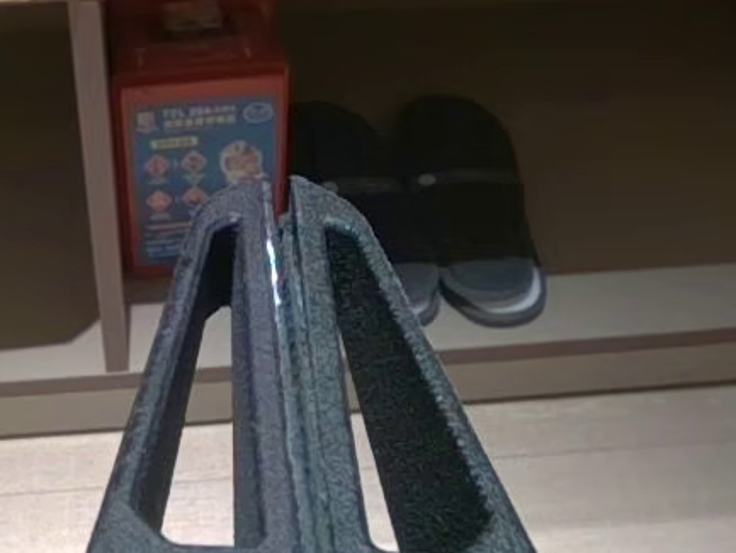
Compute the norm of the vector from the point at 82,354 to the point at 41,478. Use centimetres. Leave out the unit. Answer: 10.5
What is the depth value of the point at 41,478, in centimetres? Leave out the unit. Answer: 86.0
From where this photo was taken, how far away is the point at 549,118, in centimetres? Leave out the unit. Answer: 112.9
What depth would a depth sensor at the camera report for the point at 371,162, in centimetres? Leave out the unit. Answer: 101.2
